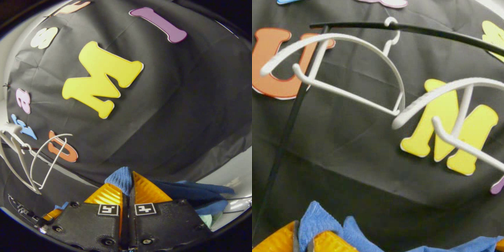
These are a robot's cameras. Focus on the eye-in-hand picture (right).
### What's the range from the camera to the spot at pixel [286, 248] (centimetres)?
Approximately 7.6 centimetres.

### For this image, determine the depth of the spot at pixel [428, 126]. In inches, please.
Somewhere near 24.0 inches.

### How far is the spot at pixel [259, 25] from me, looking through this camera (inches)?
About 19.5 inches.

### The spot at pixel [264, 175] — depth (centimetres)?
It's roughly 56.5 centimetres from the lens.

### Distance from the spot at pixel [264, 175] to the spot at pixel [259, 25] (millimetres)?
~659 millimetres

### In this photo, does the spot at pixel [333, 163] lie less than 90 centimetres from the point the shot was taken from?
Yes.

